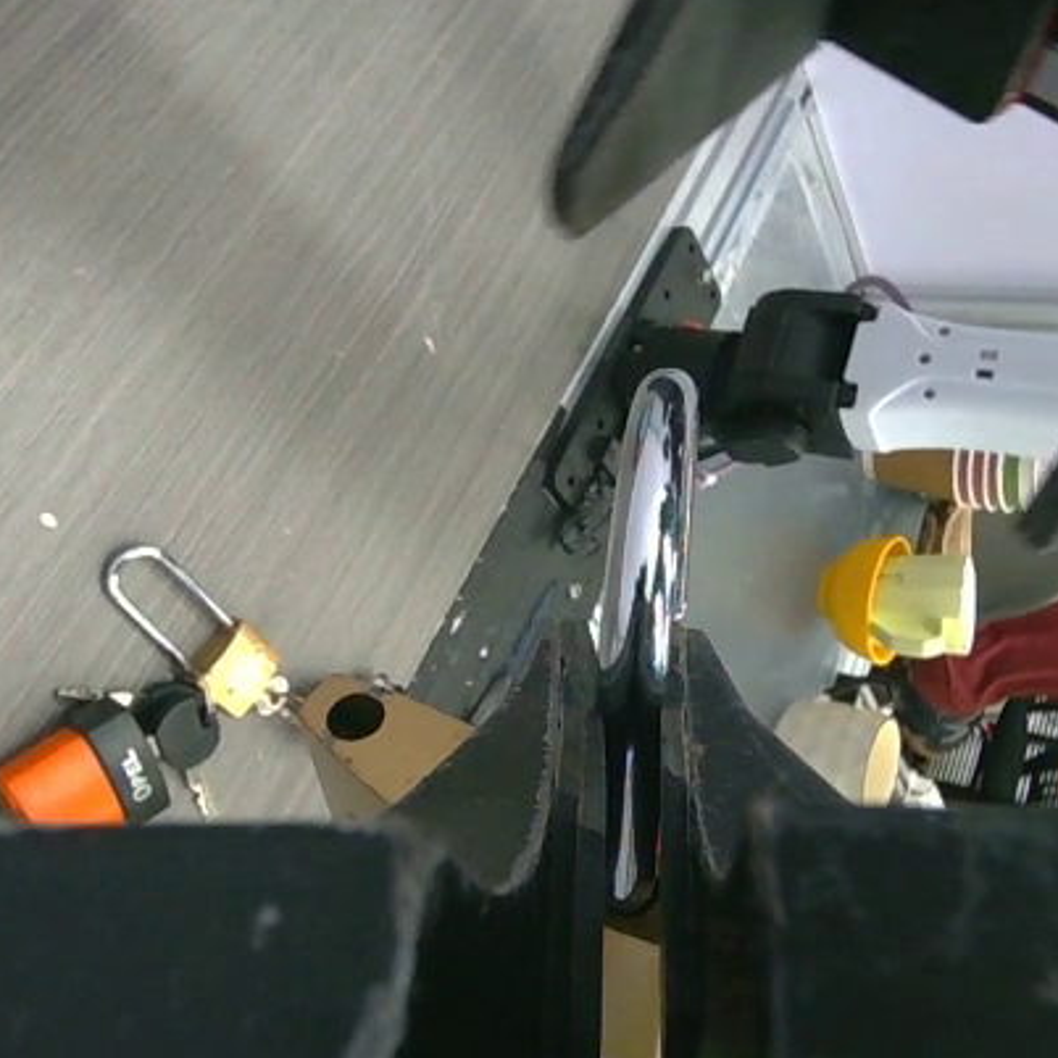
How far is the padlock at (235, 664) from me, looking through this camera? about 391 mm
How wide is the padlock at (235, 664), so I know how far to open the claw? about 26 mm
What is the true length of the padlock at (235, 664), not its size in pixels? about 81 mm
